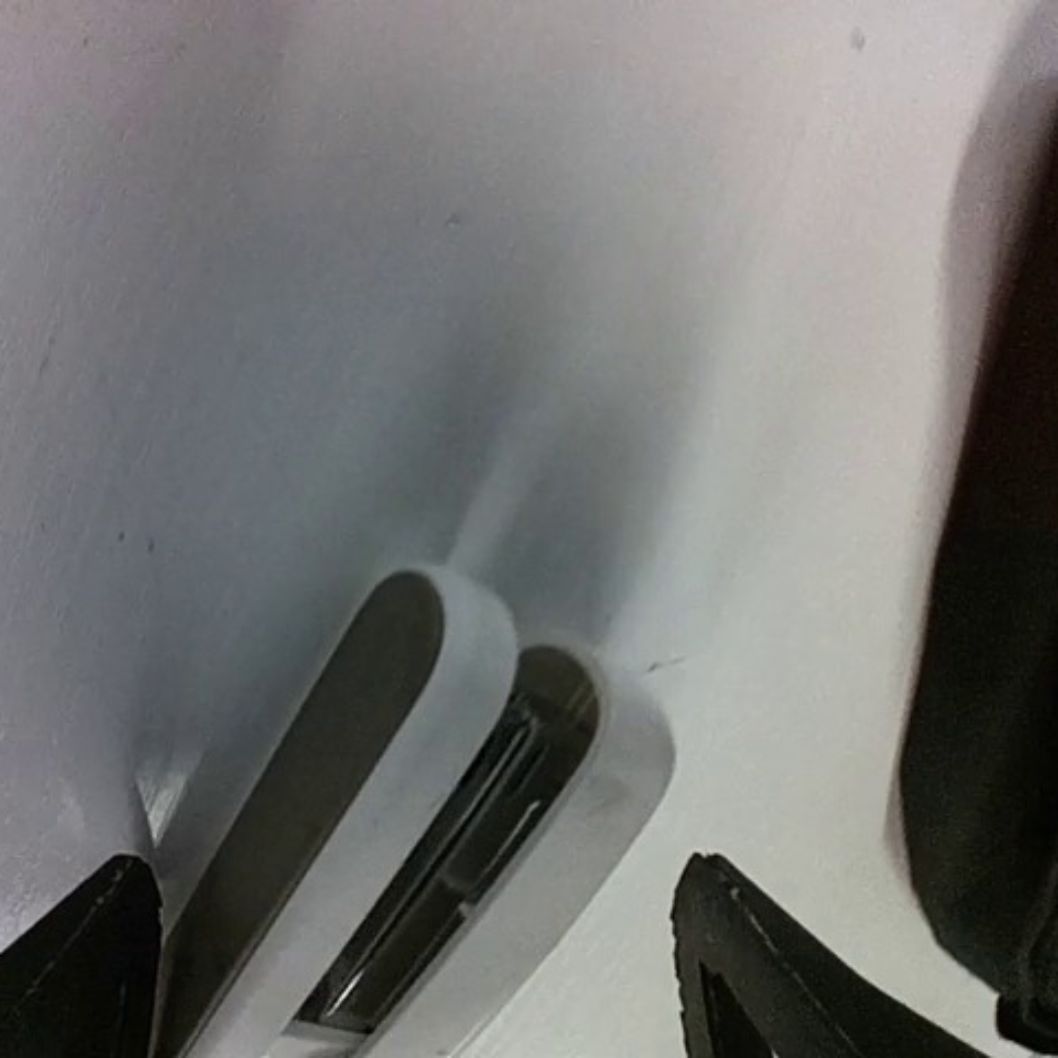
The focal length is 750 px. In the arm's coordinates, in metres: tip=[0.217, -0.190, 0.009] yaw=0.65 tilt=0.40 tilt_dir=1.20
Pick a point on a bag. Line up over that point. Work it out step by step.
Bag: pixel (1026, 761)
Spot straight below the gripper: (429, 894)
Error right in the picture ~ 0.123 m
Error up in the picture ~ -0.005 m, after correcting for the viewing angle (in raw pixels, the point is above the landing spot)
Picture right, in the arm's axes = (cos(yaw), sin(yaw)) = (cos(0.65), sin(0.65)) = (0.796, 0.605)
Picture up, in the arm's axes = (-sin(yaw), cos(yaw)) = (-0.605, 0.796)
Move = error right * picture right + error up * picture up = 0.123 * (0.796, 0.605) + (-0.005) * (-0.605, 0.796) = (0.101, 0.070) m
Target = tip + move = (0.217, -0.190) + (0.101, 0.070) = (0.318, -0.120) m
Length of the move = sqrt(0.101**2 + 0.070**2) = 0.123 m
Lined up already (within 0.02 m)? 0.123 >= 0.02, so no
